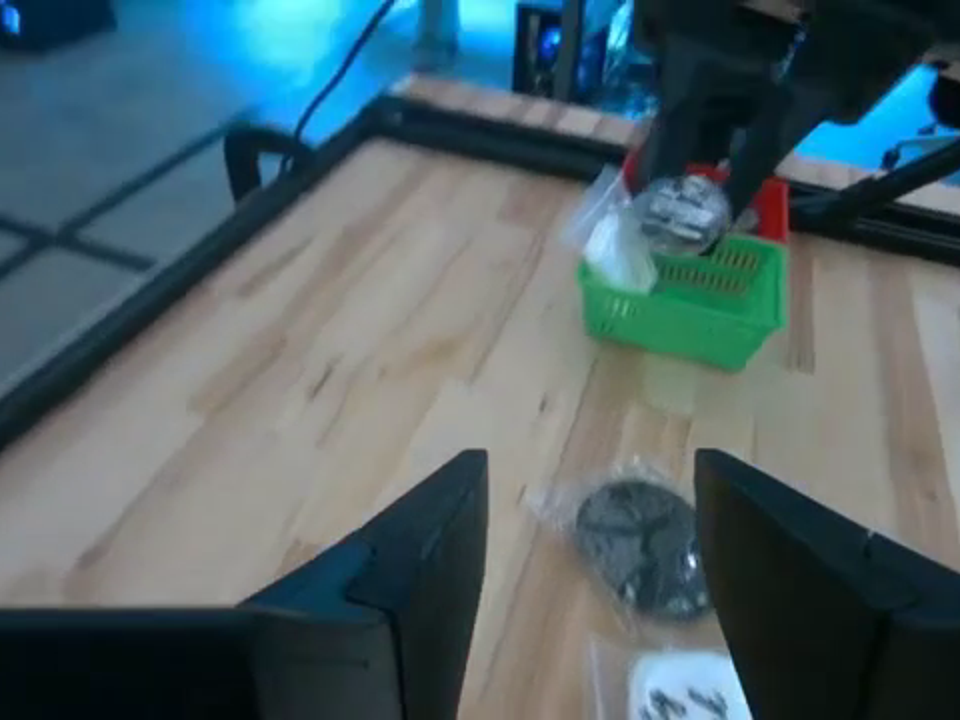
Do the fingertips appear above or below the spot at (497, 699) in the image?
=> The fingertips appear above the spot at (497, 699) in the image.
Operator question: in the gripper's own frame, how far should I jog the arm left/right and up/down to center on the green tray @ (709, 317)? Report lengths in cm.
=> Move the gripper 10.7 cm to the right and 6.9 cm down.
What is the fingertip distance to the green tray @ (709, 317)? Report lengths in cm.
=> It's 37.1 cm.
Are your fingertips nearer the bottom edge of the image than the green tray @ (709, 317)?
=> Yes.
